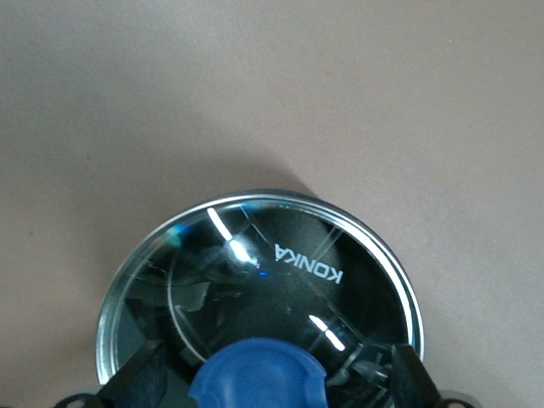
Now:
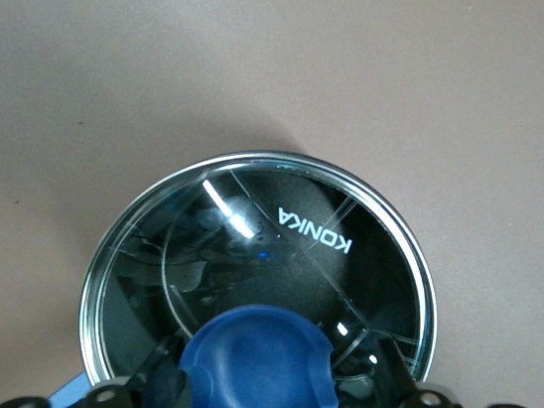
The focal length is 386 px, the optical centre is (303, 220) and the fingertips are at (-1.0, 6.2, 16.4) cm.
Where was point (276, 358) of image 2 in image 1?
[275, 384]
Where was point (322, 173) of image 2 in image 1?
[314, 210]
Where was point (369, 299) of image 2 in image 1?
[363, 315]
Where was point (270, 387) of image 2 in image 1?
out of view
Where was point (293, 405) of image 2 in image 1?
out of view
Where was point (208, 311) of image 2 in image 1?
[212, 329]
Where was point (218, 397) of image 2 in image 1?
out of view
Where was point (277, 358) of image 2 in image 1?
[277, 384]
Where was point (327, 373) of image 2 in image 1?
[322, 396]
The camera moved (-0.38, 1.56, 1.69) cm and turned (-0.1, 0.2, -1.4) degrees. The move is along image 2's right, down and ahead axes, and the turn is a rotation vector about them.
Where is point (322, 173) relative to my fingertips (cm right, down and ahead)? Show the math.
In image 1: (314, 210)
Lens distortion: small
Corrected for the turn = (314, 210) rotated by (0.1, -0.2, 1.4) degrees = (313, 210)
Disparity in y = 210 − 173 = 37 px
Pixels from centre = 210 − 220 = -10 px
Depth = (focal length × move down − pixels from centre × move ahead) ÷ disparity = (386 × 1.56 − (-10) × 1.69) ÷ 37 = (602.16 − (-16.9)) ÷ 37 = 619.06 ÷ 37 = 16.7 cm
Right of the camera = (x − centre x) × depth ÷ focal length = (322 − 303) × 16.7 ÷ 386 = 0.8 cm
Down from the camera = (y − centre y) × depth ÷ focal length = (173 − 220) × 16.7 ÷ 386 = -2.0 cm
Offset = (right, down, depth) − fingertips = (0.8, -2.0, 16.7) − (-1.0, 6.2, 16.4) = (1.8, -8.2, 0.3) cm
Would the fingertips close on that exact spot? no
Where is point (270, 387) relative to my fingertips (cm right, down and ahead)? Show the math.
In image 1: out of view, so can't triangulate
Estimated depth ≈ 15.1 cm
Right of the camera = (x − centre x) × depth ÷ focal length = (270 − 303) × 15.1 ÷ 386 = -1.3 cm
Down from the camera = (y − centre y) × depth ÷ focal length = (387 − 220) × 15.1 ÷ 386 = 6.5 cm
Offset = (right, down, depth) − fingertips = (-1.3, 6.5, 15.1) − (-1.0, 6.2, 16.4) = (-0.3, 0.3, -1.3) cm
Would the fingertips close on that exact spot? yes
